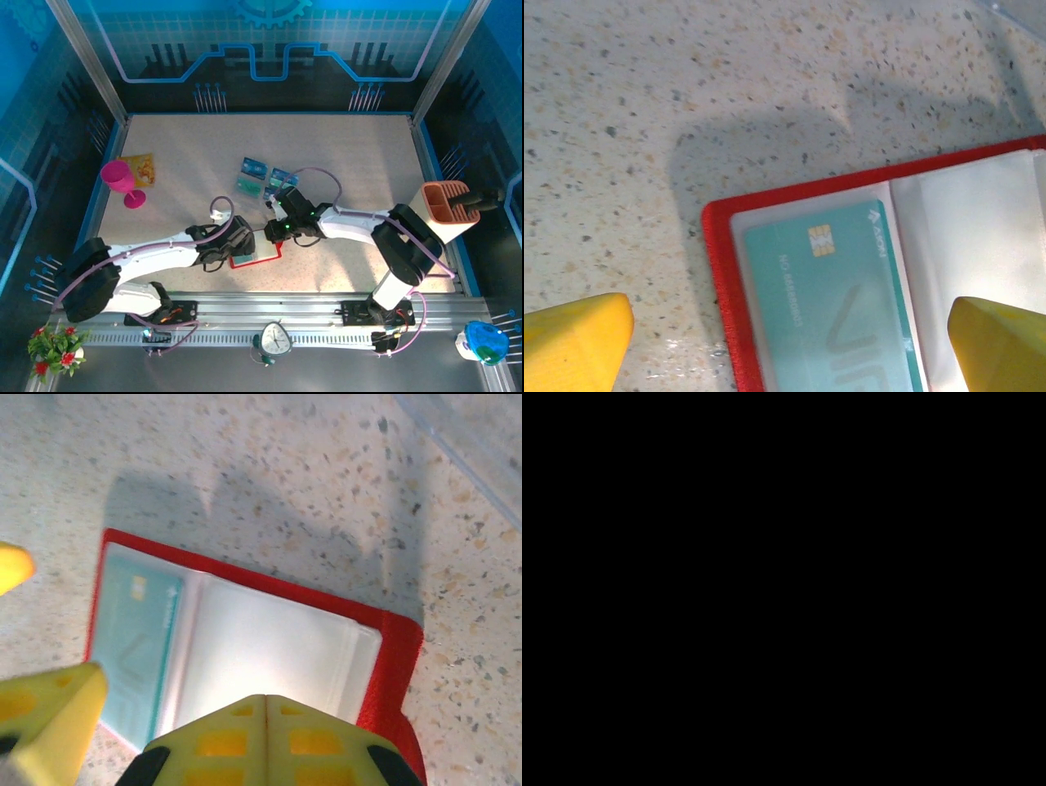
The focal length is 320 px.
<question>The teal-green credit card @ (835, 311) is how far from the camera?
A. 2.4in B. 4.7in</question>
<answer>B</answer>
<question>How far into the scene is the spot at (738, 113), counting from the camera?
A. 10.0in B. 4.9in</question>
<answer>B</answer>
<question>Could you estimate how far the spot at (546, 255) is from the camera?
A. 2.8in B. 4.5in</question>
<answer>B</answer>
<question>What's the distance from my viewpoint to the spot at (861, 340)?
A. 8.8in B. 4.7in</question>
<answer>B</answer>
